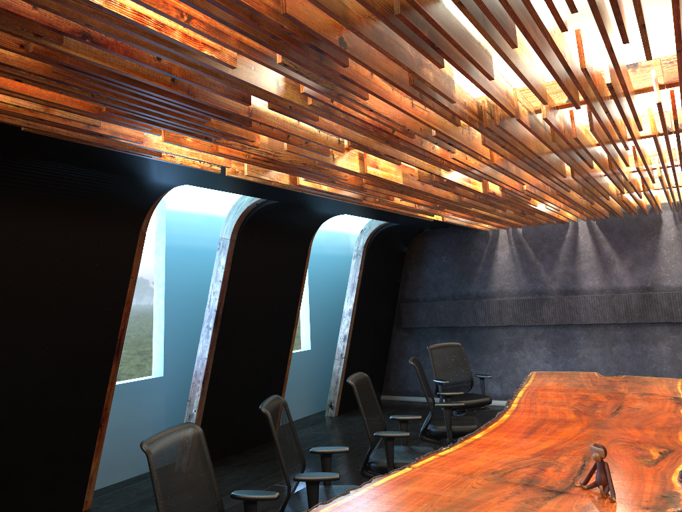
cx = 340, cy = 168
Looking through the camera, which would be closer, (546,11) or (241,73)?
(546,11)

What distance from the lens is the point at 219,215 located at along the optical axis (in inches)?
341

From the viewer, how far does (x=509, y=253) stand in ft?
33.4

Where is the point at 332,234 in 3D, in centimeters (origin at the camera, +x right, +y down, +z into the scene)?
(-16, 128, 1132)

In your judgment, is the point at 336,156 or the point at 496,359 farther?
the point at 496,359

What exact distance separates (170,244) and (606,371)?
271 inches

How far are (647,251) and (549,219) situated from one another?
152 cm

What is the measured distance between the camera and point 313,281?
34.4ft

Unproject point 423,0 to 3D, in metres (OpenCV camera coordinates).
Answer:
(0.31, -0.62, 2.17)

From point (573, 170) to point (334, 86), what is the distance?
321cm

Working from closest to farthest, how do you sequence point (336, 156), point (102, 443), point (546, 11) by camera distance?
point (546, 11) < point (336, 156) < point (102, 443)

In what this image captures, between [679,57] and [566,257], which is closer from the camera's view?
[679,57]

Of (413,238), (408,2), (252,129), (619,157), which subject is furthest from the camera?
(413,238)

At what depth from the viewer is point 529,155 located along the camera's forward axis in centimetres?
464

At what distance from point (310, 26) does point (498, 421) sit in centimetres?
405

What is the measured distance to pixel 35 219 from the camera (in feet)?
16.1

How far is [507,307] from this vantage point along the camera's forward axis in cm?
1002

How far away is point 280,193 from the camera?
20.8ft

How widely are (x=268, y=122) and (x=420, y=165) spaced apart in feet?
5.82

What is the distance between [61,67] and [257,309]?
5.56 meters

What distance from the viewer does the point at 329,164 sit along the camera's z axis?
14.9ft

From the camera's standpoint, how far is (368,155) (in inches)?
196

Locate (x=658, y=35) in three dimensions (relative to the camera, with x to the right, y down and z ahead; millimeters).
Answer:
(2193, -920, 4036)
